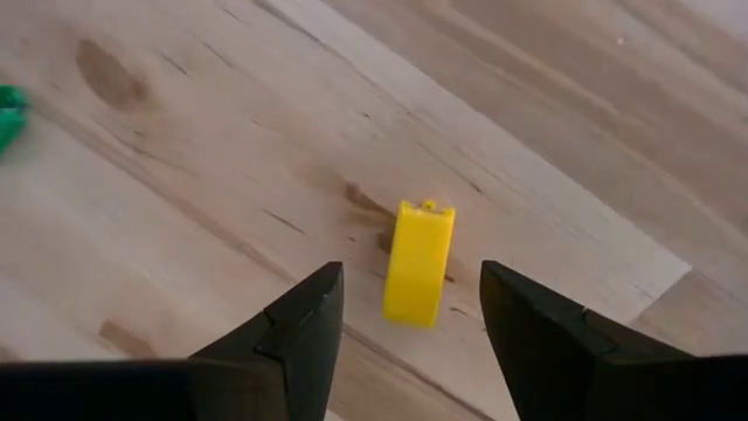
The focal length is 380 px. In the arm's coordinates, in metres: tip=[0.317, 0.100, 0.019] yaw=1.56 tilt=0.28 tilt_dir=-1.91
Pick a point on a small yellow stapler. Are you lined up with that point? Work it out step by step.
Small yellow stapler: at (417, 262)
Spot straight below the gripper: (422, 263)
Offset right in the picture ~ -0.002 m
Offset up in the picture ~ 0.000 m
Picture right, in the arm's axes = (cos(yaw), sin(yaw)) = (cos(1.56), sin(1.56)) = (0.011, 1.000)
Picture up, in the arm's axes = (-sin(yaw), cos(yaw)) = (-1.000, 0.011)
Move = offset right * picture right + offset up * picture up = -0.002 * (0.011, 1.000) + 0.000 * (-1.000, 0.011) = (0.000, -0.002) m
New position = tip + move = (0.317, 0.100) + (0.000, -0.002) = (0.317, 0.098) m
Distance to move = sqrt(0.000**2 + (-0.002)**2) = 0.002 m
Lined up (within 0.02 m)? 0.002 < 0.02, so yes
